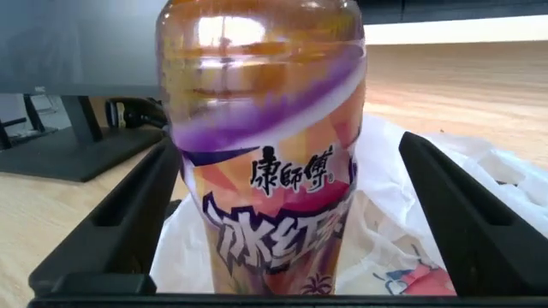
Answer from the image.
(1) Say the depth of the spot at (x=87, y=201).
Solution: 13.8 in
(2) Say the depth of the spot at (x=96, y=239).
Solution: 2.8 in
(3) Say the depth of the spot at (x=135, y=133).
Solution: 21.1 in
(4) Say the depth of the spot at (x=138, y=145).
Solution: 19.1 in
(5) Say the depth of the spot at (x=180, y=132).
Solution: 3.1 in
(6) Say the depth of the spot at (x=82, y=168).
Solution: 16.3 in
